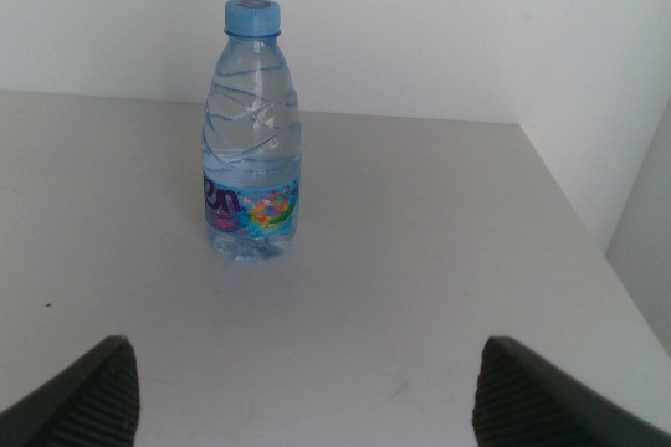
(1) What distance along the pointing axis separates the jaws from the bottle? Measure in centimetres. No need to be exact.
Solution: about 24 cm
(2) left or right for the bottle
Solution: left
